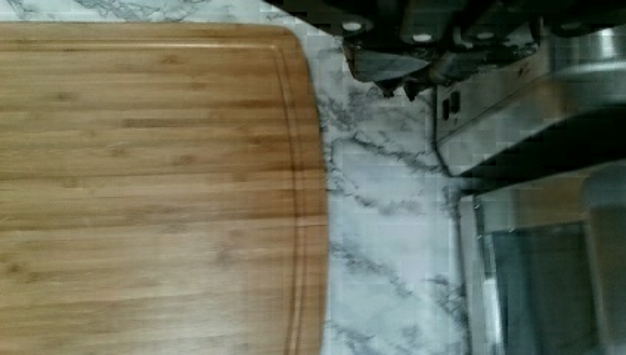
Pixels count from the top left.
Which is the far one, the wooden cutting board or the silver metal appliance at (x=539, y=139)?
The farther one is the wooden cutting board.
